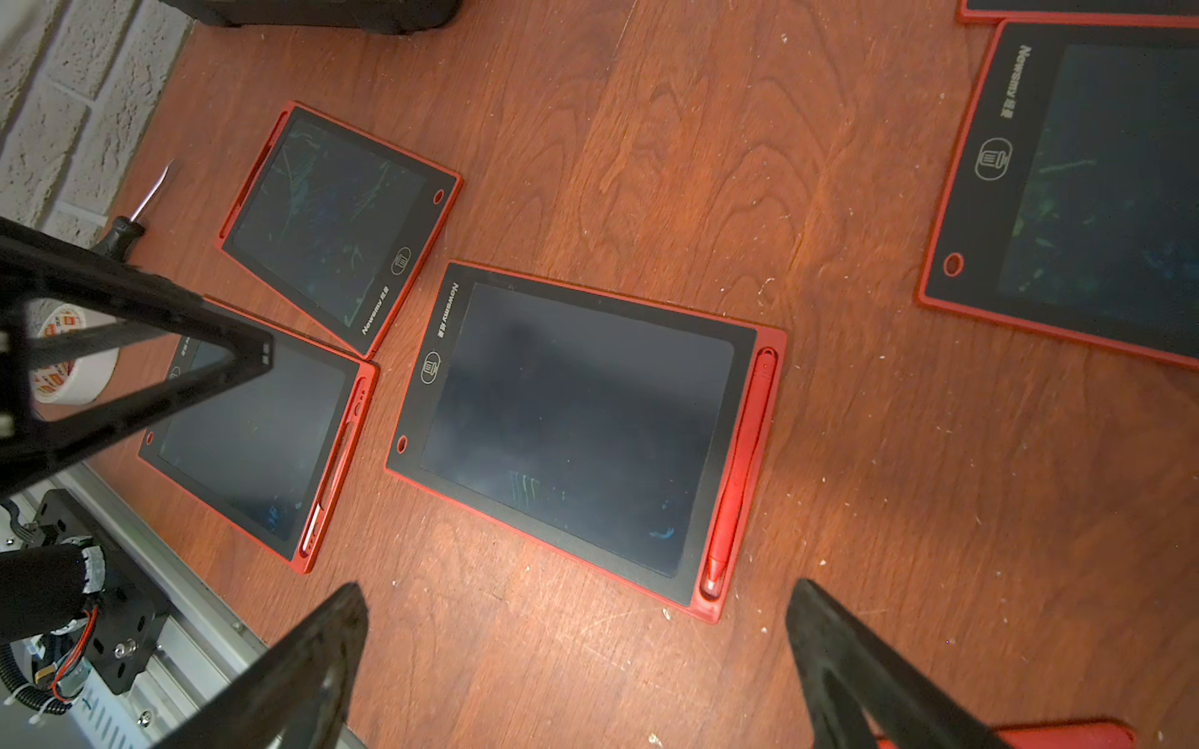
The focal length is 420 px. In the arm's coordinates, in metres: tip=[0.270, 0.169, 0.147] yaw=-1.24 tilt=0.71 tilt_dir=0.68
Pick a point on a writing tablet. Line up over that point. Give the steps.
Writing tablet: at (256, 450)
Where the gripper would land: (657, 526)
Error right in the picture ≈ -0.296 m
Error up in the picture ≈ 0.037 m
Picture right, in the arm's axes = (cos(yaw), sin(yaw)) = (cos(-1.24), sin(-1.24)) = (0.325, -0.946)
Picture up, in the arm's axes = (-sin(yaw), cos(yaw)) = (0.946, 0.325)
Move = error right * picture right + error up * picture up = -0.296 * (0.325, -0.946) + 0.037 * (0.946, 0.325) = (-0.061, 0.292) m
New position = tip + move = (0.270, 0.169) + (-0.061, 0.292) = (0.209, 0.461) m
Length of the move = sqrt((-0.061)^2 + 0.292^2) = 0.298 m
Lined up to begin with (within 0.02 m)? 0.298 >= 0.02, so no
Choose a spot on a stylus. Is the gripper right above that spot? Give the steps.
Stylus: at (768, 360)
Where the gripper would land: (657, 526)
Error right in the picture ≈ 0.060 m
Error up in the picture ≈ 0.079 m
Picture right, in the arm's axes = (cos(yaw), sin(yaw)) = (cos(-1.24), sin(-1.24)) = (0.325, -0.946)
Picture up, in the arm's axes = (-sin(yaw), cos(yaw)) = (0.946, 0.325)
Move = error right * picture right + error up * picture up = 0.060 * (0.325, -0.946) + 0.079 * (0.946, 0.325) = (0.094, -0.031) m
New position = tip + move = (0.270, 0.169) + (0.094, -0.031) = (0.364, 0.138) m
Length of the move = sqrt(0.094^2 + (-0.031)^2) = 0.099 m
Lined up (within 0.02 m)? 0.099 >= 0.02, so no
